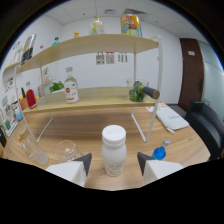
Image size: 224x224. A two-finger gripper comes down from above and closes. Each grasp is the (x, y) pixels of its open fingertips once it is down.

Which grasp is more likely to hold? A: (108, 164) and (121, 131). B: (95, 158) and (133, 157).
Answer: A

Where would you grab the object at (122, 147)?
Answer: [[96, 146], [130, 145]]

